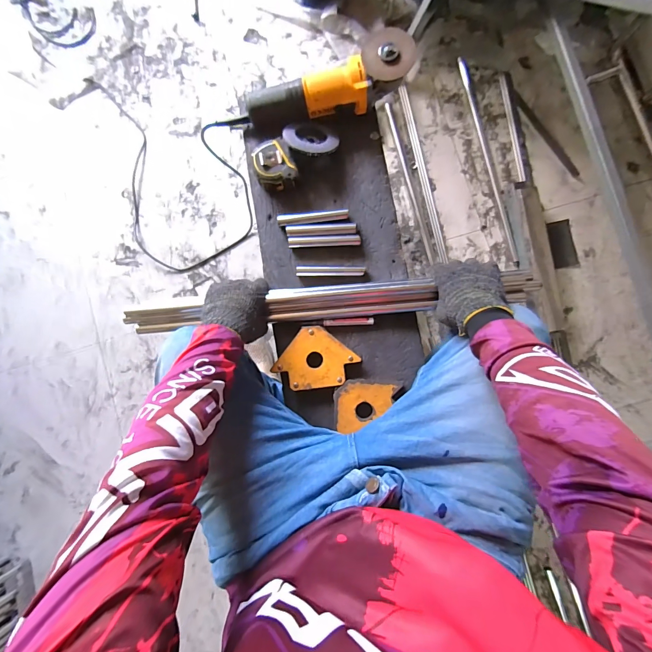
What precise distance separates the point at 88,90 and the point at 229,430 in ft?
3.996

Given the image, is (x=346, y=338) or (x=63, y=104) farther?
(x=63, y=104)

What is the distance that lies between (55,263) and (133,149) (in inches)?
16.68

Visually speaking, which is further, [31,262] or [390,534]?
[31,262]

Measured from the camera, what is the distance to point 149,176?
3.333ft

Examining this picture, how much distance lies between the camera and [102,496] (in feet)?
0.877

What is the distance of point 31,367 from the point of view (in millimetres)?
995

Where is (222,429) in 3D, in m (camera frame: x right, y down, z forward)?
(-0.140, 0.140, 0.445)

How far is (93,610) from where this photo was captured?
0.656ft

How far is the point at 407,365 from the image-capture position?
0.563 metres

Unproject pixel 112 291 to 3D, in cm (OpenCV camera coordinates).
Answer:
(-65.2, -10.5, 100.3)

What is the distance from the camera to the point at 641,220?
975 millimetres

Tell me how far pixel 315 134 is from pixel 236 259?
50.2 cm

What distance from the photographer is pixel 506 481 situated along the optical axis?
0.420 metres

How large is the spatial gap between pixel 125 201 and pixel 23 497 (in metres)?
0.919

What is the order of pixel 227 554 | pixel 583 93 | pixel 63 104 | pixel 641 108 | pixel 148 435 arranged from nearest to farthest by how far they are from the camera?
pixel 148 435 < pixel 227 554 < pixel 583 93 < pixel 641 108 < pixel 63 104

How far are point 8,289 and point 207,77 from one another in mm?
906

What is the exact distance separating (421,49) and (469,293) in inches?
35.73

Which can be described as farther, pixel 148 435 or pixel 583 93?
pixel 583 93

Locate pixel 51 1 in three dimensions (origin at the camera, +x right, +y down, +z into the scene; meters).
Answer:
(-0.859, -1.012, 1.024)

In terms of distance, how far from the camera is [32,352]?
1002 millimetres

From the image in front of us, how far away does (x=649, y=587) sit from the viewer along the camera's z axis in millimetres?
196

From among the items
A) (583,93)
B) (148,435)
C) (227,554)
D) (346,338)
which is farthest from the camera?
(583,93)
